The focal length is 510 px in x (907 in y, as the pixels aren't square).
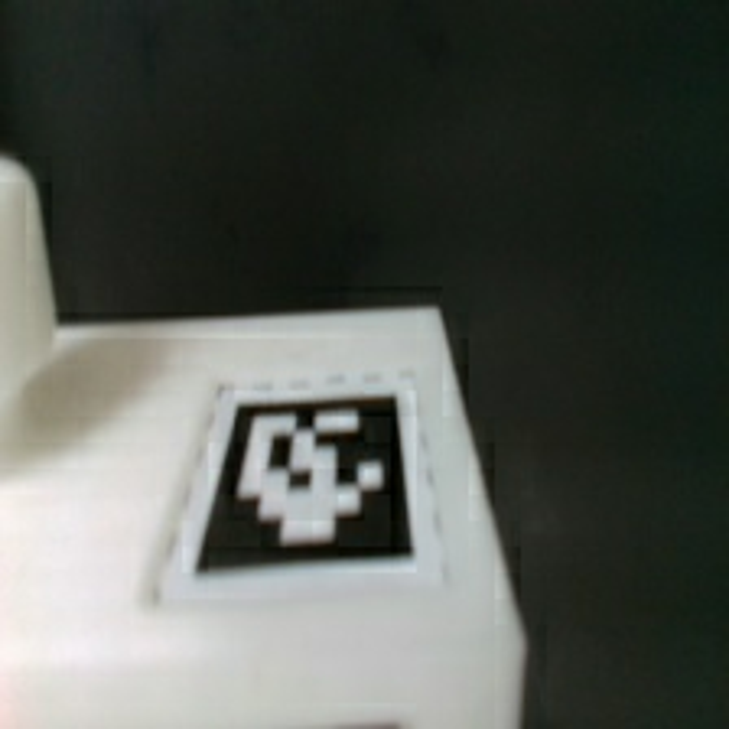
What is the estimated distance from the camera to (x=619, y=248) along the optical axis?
136mm

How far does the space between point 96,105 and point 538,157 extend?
0.357ft

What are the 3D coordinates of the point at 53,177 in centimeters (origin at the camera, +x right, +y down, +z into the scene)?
(-7.8, -2.5, 12.7)

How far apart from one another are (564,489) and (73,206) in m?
0.140

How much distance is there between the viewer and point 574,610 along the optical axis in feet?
0.525

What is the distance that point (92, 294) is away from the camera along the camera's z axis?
0.134 meters

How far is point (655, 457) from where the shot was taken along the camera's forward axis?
150 mm

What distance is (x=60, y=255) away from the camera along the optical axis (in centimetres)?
13.1

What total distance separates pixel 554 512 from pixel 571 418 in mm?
17

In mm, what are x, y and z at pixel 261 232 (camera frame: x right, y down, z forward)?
(-28, -18, 132)

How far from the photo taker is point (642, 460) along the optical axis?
0.492ft

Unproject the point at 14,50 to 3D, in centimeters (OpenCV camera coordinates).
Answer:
(-8.4, -4.1, 12.1)

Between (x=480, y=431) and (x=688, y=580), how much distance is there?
0.241 feet

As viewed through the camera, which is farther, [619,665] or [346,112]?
[619,665]

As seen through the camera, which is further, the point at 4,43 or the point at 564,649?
the point at 564,649

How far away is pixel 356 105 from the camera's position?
4.96 inches

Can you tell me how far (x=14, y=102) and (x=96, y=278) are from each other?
0.095ft

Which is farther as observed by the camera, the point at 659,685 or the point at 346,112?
the point at 659,685

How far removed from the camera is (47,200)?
0.128 metres

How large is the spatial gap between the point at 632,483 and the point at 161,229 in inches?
5.41

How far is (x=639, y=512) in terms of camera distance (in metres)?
0.154
